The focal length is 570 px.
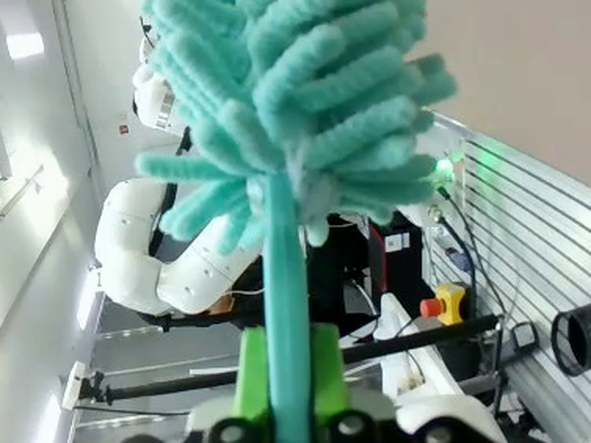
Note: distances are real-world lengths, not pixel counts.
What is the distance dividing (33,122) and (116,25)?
1.908 meters

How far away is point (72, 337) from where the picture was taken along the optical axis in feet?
14.828

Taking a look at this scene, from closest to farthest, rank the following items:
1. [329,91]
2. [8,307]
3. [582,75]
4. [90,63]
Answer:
[329,91] < [582,75] < [8,307] < [90,63]

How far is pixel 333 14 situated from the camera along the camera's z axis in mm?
123

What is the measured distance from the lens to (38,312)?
3.808 metres

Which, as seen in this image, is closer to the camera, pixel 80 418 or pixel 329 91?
pixel 329 91

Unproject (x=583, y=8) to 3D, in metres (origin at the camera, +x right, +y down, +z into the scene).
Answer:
(0.247, -0.172, 0.413)

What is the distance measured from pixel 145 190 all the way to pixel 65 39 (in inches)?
201.94

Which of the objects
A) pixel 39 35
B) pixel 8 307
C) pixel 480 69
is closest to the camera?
pixel 480 69

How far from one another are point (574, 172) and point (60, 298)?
4474mm

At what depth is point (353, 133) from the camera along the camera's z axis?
5.04 inches

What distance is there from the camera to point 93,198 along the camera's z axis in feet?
19.222

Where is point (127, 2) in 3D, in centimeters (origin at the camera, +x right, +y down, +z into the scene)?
(-172.5, -232.7, 552.8)

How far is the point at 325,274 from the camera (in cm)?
274.5

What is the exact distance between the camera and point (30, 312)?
3640mm

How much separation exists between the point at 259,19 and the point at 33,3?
207.48 inches

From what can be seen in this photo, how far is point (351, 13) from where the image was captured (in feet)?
0.408

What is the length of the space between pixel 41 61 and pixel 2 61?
3.160ft

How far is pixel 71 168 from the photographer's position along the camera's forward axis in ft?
16.833

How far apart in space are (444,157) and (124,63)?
5368mm

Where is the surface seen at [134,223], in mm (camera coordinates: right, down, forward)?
(-310, 4, 1070)

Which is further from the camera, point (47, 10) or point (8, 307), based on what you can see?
point (47, 10)
